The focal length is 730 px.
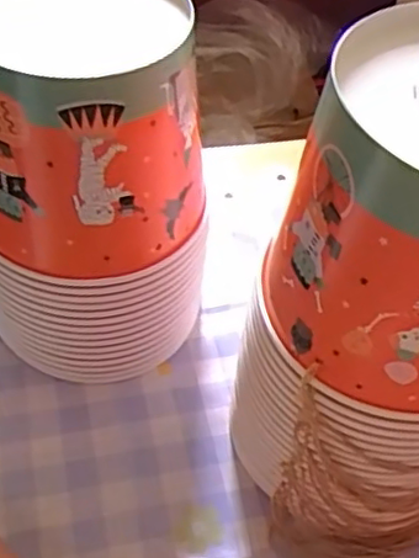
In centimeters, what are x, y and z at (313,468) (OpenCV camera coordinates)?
(6.1, 11.0, 41.9)

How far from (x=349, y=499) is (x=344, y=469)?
0.109 feet

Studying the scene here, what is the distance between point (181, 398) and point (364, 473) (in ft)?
0.538

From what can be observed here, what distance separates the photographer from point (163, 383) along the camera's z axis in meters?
0.534

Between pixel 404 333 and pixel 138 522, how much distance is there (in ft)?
0.787

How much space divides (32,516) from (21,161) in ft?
0.738

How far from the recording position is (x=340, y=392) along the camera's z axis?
1.168 feet

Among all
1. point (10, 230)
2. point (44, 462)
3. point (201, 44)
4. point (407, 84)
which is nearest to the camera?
point (407, 84)

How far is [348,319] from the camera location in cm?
32.8

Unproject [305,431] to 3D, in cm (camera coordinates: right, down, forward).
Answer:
(5.2, 8.4, 39.6)

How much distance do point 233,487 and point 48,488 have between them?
0.122 m

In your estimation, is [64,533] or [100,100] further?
[64,533]

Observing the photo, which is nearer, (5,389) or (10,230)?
(10,230)

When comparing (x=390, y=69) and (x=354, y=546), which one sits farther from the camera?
(x=354, y=546)

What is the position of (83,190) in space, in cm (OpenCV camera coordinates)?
(-6.8, -4.8, 40.3)

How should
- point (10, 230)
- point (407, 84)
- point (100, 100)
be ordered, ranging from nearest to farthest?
point (407, 84) < point (100, 100) < point (10, 230)

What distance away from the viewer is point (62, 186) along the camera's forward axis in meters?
0.402

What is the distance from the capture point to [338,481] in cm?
41.6

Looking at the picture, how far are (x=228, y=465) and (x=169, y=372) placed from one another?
0.278 feet

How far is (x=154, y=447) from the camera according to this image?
19.77 inches

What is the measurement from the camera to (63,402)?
0.520 meters

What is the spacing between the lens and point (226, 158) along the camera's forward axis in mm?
692

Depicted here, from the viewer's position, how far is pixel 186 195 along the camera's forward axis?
452mm
